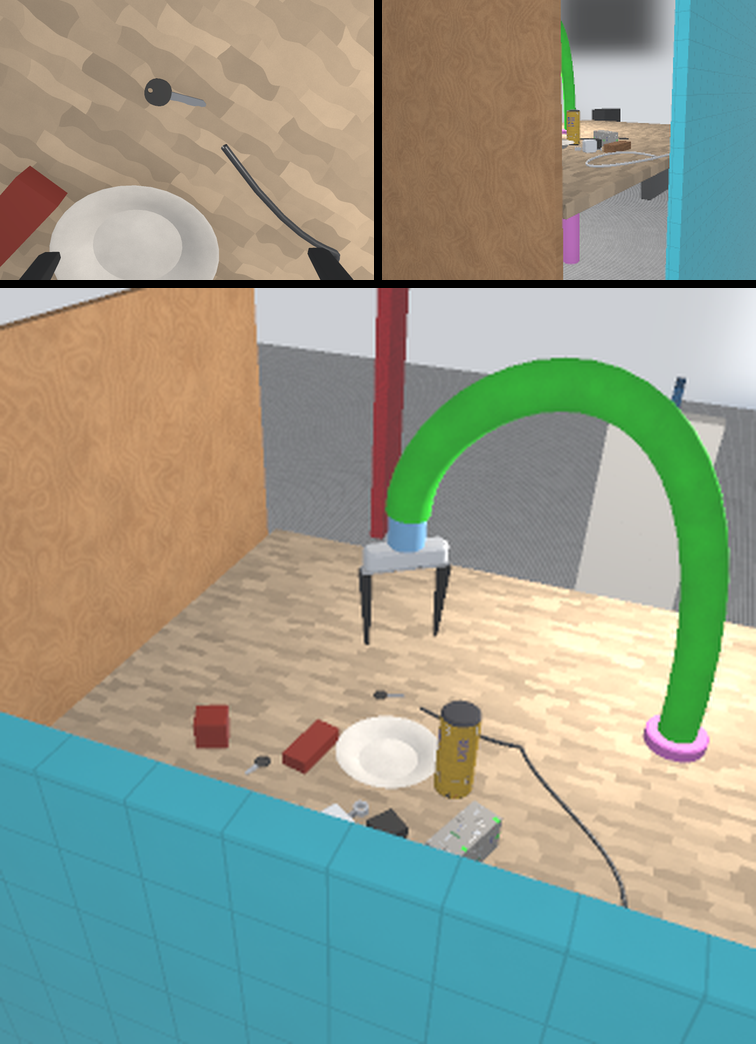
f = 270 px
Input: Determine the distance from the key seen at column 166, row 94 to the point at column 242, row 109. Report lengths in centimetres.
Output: 6.2 cm or so.
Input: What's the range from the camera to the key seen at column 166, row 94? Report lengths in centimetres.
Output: It's roughly 20.9 cm from the lens.
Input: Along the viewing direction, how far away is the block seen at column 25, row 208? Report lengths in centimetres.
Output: Depth: 21.8 cm.
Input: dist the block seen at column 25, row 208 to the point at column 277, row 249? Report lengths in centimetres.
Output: About 23.1 cm, straight-line.
